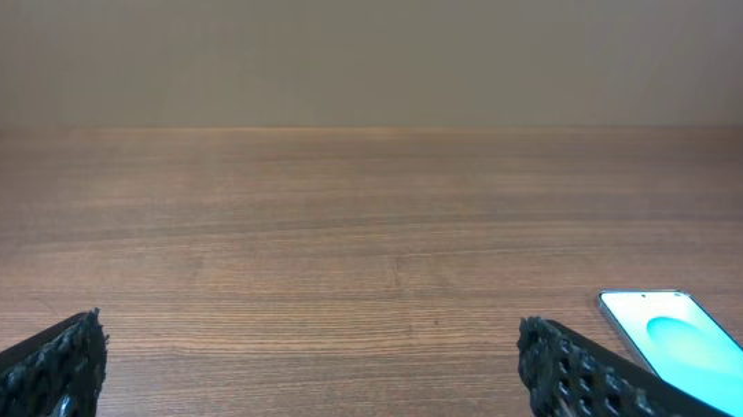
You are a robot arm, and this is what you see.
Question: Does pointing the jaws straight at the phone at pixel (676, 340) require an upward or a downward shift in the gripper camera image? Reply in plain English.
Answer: Shift down, then it points at the phone at pixel (676, 340).

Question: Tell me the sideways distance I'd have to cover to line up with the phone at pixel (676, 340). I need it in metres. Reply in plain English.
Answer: Roughly 0.242m to the right.

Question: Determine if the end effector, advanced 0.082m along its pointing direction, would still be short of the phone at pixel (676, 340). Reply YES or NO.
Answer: YES

